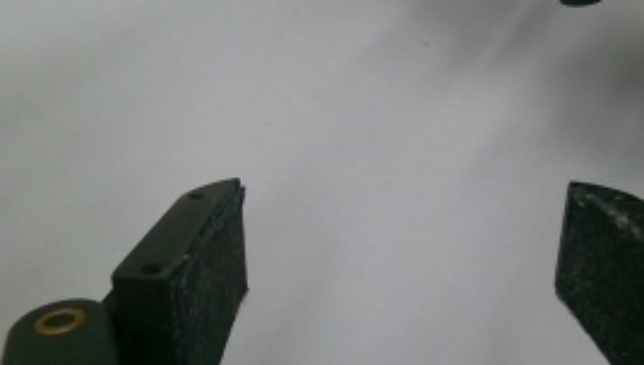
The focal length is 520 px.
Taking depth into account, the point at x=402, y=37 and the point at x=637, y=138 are 13 cm apart.
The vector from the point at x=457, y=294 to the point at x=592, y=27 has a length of 19 cm.
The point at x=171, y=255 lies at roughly 8 cm from the camera.
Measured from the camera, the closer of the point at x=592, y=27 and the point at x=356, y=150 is the point at x=356, y=150.
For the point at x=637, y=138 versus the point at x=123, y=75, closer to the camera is the point at x=123, y=75.
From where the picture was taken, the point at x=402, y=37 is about 24 cm away.
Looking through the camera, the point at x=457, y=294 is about 18 cm away.
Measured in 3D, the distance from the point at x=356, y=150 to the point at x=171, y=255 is 14 cm.
